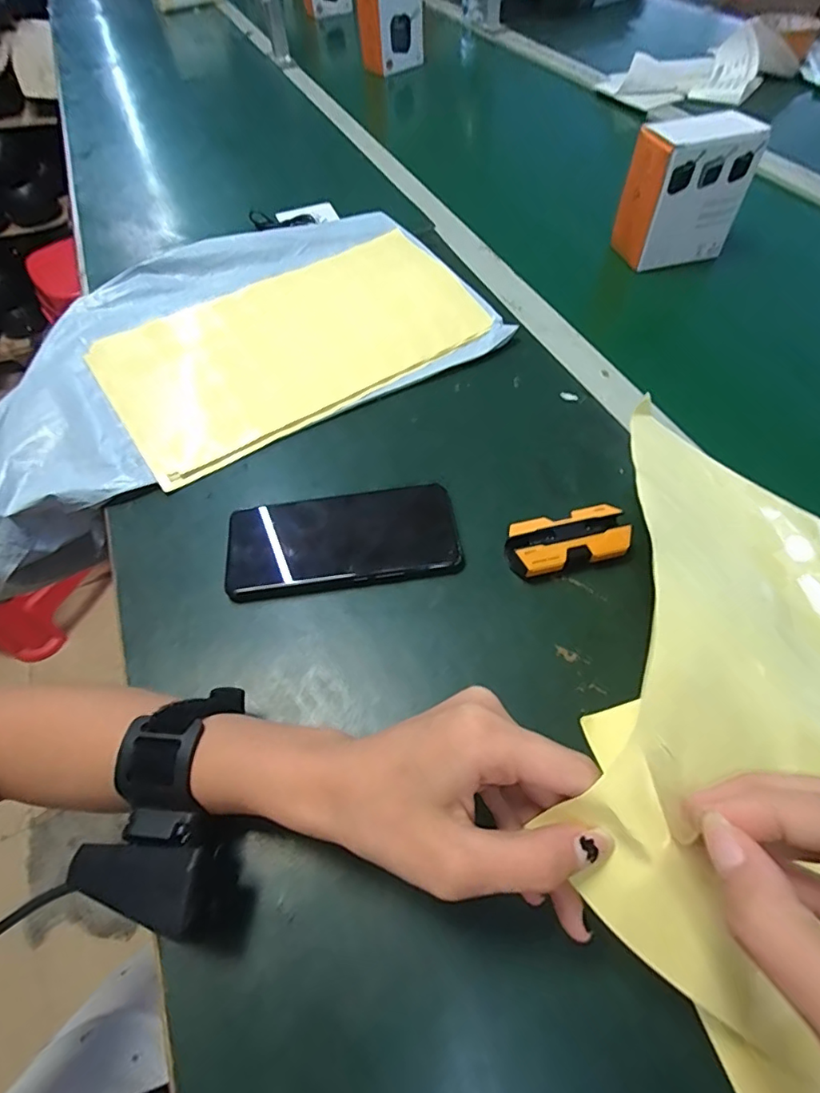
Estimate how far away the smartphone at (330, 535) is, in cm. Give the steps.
Edge pixels: (226, 558), (458, 528)
Physical size parallel to the image plane: about 16.1 cm
Size in pixels = sqrt((458 - 226)^2 + (558 - 528)^2) = 234 px
Focal length: about 520 px
Depth = focal length * physical size / size in pixels = 520 * 16.1 / 234 = 35.8 cm
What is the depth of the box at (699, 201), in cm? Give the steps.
Edge pixels: (712, 111), (660, 269)
Physical size parallel to the image plane: about 16.6 cm
Size in pixels = sqrt((712 - 660)^2 + (269 - 111)^2) = 166 px
Depth = focal length * physical size / size in pixels = 520 * 16.6 / 166 = 52.0 cm
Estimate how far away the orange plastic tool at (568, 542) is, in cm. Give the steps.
Edge pixels: (505, 555), (632, 527)
Physical size parallel to the image plane: about 8.6 cm
Size in pixels = sqrt((632 - 505)^2 + (555 - 527)^2) = 130 px
Depth = focal length * physical size / size in pixels = 520 * 8.6 / 130 = 34.4 cm
